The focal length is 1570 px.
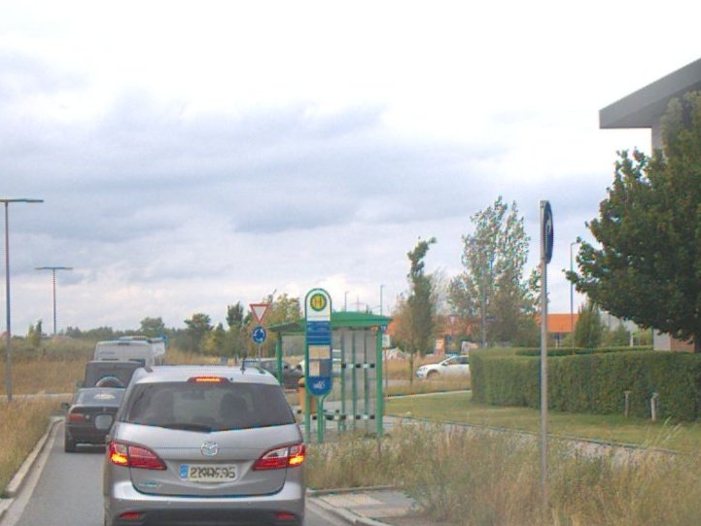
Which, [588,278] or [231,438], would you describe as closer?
[231,438]

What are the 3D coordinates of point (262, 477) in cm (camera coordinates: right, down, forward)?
(-71, 167, 1270)

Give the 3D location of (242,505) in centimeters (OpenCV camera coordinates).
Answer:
(-87, 185, 1250)

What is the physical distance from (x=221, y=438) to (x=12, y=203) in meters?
43.3

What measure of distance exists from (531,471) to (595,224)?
18.0 m

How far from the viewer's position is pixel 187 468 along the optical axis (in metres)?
12.7

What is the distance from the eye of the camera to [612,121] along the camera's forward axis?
52778 mm

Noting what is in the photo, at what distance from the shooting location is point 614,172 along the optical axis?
34.6 meters

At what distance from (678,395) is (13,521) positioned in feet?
63.0

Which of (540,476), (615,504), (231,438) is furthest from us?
(540,476)

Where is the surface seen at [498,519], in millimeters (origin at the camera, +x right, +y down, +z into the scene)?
(1437, 2381, 15225)

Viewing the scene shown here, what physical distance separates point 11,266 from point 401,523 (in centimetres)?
4044

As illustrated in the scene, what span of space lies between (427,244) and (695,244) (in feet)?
112

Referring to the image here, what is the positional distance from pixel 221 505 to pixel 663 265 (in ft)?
69.0

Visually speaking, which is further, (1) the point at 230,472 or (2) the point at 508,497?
(2) the point at 508,497

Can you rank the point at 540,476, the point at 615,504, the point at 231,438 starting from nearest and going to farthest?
the point at 231,438, the point at 615,504, the point at 540,476

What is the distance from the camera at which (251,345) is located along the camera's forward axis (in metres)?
56.4

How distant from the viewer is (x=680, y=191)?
107 ft

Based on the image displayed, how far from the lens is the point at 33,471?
2556 centimetres

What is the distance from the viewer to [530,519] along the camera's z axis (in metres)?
15.1

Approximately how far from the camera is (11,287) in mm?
54365

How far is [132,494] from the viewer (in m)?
12.8

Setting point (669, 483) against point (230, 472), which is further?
point (669, 483)
